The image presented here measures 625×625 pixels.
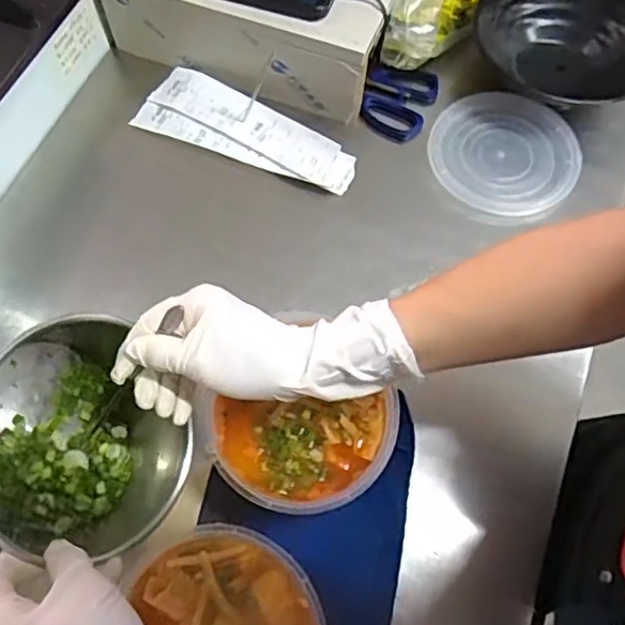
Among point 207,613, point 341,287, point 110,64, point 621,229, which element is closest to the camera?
point 621,229

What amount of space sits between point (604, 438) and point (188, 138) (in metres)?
0.505

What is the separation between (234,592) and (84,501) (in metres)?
0.121

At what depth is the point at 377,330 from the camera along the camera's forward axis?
39.1 cm

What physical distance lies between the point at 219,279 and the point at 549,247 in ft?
1.128

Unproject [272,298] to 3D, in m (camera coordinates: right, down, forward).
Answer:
(-0.041, -0.015, 0.632)

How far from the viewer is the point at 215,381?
386mm

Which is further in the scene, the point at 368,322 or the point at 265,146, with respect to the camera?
the point at 265,146

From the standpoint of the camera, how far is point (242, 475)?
0.485 metres

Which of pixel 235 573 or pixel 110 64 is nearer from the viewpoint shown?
pixel 235 573

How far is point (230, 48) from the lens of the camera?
0.656 m

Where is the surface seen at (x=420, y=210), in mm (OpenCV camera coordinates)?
(109, -106, 663)

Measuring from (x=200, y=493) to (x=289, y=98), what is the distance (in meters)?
0.422

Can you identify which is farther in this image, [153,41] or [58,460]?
[153,41]

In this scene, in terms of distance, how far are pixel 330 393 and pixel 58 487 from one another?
0.679ft

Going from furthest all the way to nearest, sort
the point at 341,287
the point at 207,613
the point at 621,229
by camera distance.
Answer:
the point at 341,287 > the point at 207,613 > the point at 621,229

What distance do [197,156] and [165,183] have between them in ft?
0.151

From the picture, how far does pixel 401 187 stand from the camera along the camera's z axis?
67.4cm

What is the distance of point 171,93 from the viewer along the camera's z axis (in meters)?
0.694

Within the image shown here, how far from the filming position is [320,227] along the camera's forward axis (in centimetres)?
64.9

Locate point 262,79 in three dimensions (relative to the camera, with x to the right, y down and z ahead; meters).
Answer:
(-0.055, -0.258, 0.685)

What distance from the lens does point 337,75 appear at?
0.637m

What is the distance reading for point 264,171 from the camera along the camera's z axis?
0.659 metres
